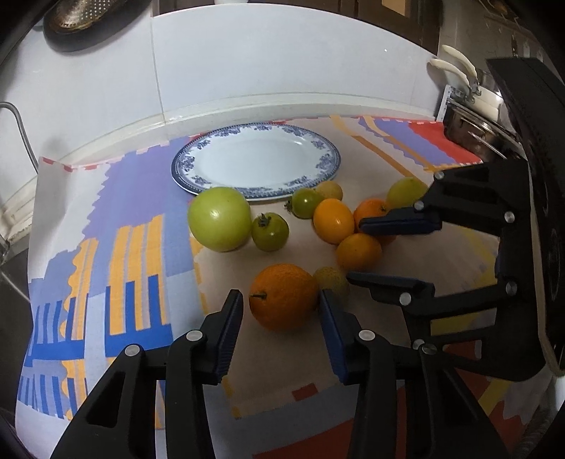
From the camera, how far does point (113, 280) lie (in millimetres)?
148

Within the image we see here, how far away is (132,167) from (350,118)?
1.414 ft

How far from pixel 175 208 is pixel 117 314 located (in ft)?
0.407

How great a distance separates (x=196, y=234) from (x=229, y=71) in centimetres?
30.7

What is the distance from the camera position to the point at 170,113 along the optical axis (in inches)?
11.52

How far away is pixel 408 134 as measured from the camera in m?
0.402

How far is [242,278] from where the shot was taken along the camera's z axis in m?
0.157

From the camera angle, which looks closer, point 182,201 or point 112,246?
point 112,246

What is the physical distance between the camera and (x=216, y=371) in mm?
62

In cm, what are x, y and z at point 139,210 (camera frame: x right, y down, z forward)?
(-15.9, -3.3, 20.8)

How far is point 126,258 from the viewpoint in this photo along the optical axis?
16.4cm

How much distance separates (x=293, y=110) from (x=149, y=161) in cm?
27.1

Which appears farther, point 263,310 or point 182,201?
point 182,201

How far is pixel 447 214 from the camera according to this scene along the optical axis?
10.2cm

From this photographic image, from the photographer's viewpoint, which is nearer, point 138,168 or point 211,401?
point 211,401

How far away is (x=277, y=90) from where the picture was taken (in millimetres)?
331

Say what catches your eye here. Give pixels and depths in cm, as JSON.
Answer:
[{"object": "big green fruit", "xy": [219, 219], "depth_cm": 14.3}, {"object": "white raised ledge", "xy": [283, 102], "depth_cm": 34.5}, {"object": "blue-rimmed white plate", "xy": [254, 162], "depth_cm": 26.5}, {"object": "large orange", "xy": [283, 297], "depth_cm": 10.9}, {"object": "small orange", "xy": [358, 252], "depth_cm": 14.2}]

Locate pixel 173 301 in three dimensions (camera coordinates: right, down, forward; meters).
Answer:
(-0.078, 0.045, 0.141)
